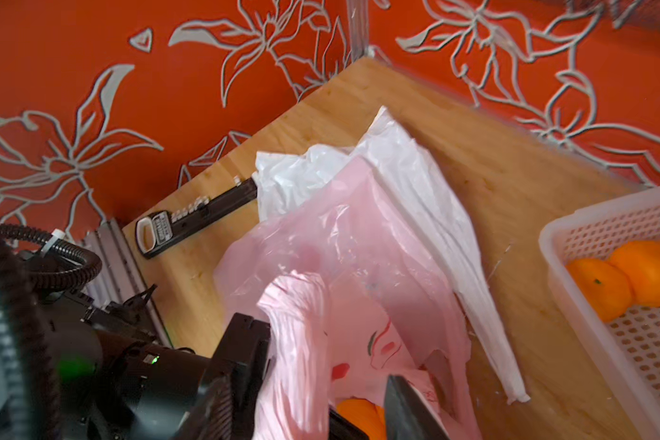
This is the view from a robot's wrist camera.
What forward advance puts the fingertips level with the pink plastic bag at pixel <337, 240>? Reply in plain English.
377 millimetres more.
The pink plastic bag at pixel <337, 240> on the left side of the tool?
no
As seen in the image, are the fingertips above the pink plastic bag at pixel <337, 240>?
No.
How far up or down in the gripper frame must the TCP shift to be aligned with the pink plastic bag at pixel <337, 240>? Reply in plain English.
Go 177 millimetres down.
